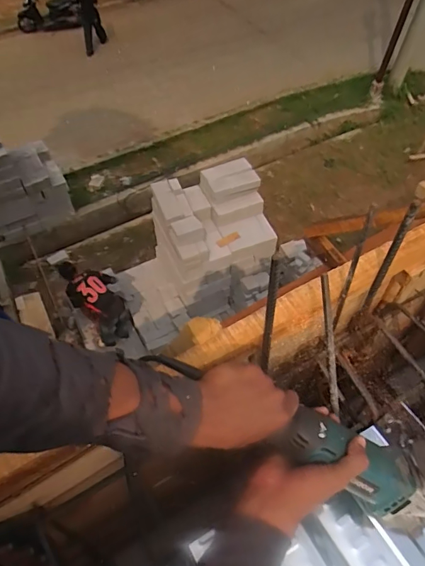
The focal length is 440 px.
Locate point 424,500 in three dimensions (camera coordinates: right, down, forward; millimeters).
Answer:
(238, 246, 487)

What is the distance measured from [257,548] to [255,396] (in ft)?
0.434

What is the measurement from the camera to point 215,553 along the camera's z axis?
1.269ft

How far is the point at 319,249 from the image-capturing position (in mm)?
1434

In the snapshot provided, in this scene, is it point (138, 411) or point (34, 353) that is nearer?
point (34, 353)

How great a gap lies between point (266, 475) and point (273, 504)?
2.9cm

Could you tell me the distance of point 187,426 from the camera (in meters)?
0.383

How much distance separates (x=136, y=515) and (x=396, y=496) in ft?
1.482

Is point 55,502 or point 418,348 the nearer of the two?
point 55,502

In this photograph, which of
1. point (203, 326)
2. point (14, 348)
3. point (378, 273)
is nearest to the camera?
point (14, 348)

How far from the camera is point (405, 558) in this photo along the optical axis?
54.7cm

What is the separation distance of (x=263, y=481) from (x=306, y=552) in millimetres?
114

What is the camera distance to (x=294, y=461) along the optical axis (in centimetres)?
47.3

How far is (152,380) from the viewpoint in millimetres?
380

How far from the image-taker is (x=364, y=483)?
1.585 ft

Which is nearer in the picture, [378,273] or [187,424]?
[187,424]

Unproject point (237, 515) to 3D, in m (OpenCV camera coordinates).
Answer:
(0.024, 0.224, 0.418)

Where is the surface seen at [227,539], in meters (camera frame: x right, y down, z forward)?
(0.014, 0.234, 0.396)

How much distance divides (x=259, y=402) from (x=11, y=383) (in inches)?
9.19

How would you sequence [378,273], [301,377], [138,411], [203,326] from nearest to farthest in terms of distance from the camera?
[138,411]
[203,326]
[378,273]
[301,377]

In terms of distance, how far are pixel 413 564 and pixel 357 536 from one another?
0.311ft

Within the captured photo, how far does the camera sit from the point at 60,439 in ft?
1.115

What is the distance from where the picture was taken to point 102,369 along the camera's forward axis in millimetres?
353
